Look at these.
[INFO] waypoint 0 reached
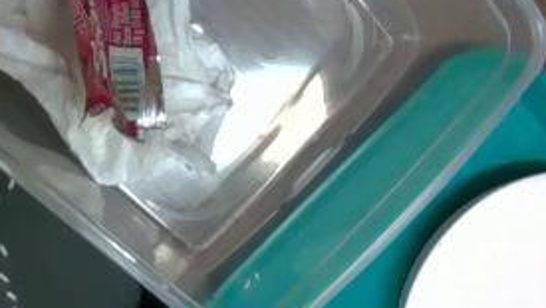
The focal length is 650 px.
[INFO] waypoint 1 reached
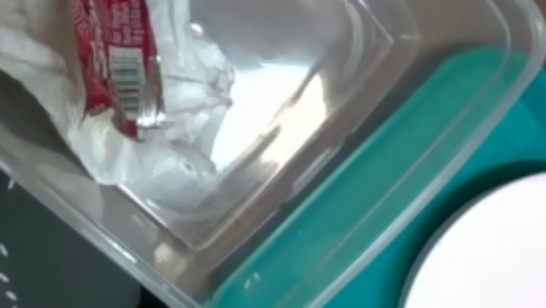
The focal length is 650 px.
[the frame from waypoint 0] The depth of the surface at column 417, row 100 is 0.361 meters.
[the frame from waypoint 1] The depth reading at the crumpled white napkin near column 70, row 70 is 0.268 meters.
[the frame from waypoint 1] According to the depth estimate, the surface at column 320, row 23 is 0.349 meters from the camera.
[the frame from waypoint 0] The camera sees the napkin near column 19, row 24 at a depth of 0.261 meters.
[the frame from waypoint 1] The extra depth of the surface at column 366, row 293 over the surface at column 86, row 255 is 0.062 meters.
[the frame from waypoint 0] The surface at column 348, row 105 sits 0.362 meters from the camera.
